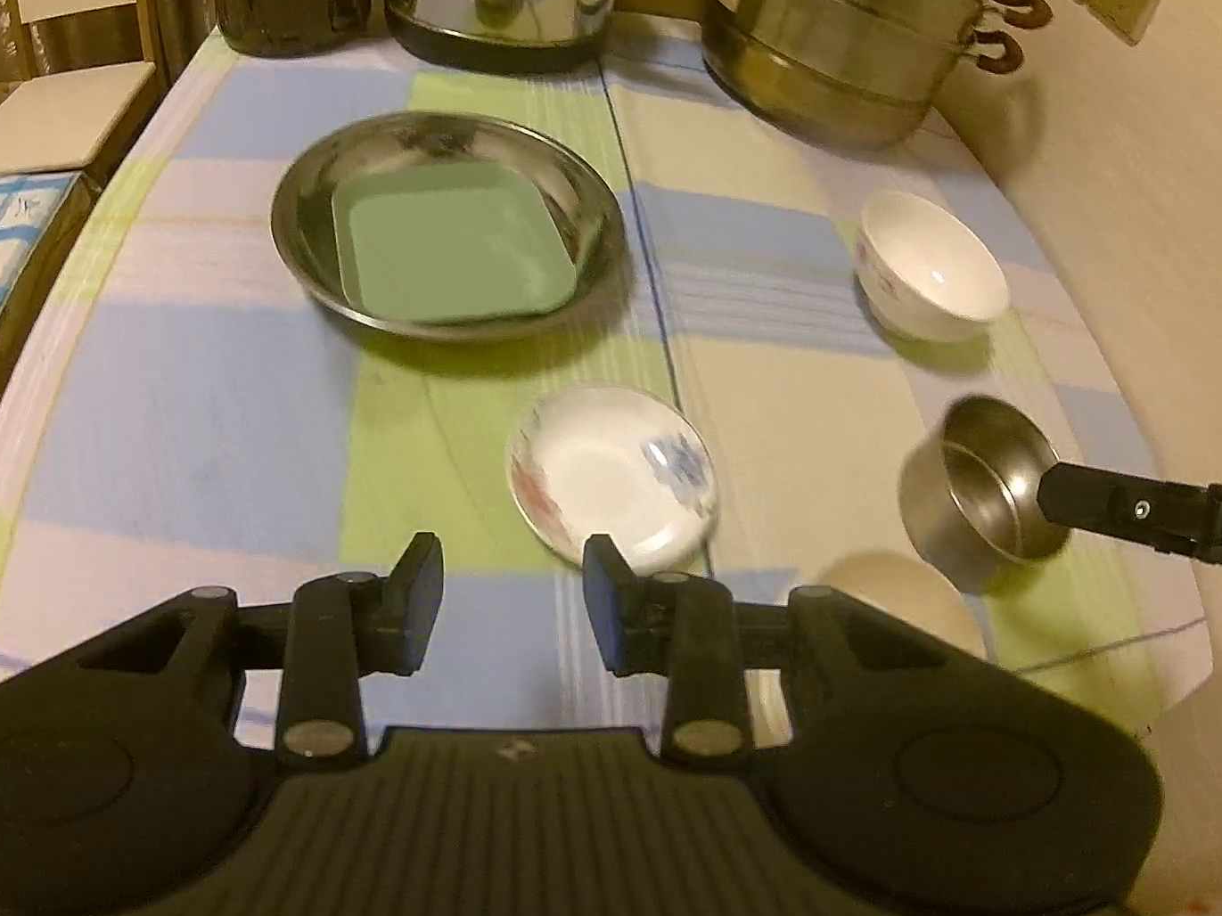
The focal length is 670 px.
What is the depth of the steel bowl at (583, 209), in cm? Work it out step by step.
Actual size ≈ 21.4 cm
Opposite edges: (272, 226), (623, 226)
Apparent size = 623 - 272 = 351 px
Distance = focal length × actual size / apparent size = 670 × 21.4 / 351 = 40.8 cm
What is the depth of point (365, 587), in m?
0.101
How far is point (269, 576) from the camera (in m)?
0.280
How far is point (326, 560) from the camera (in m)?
0.289
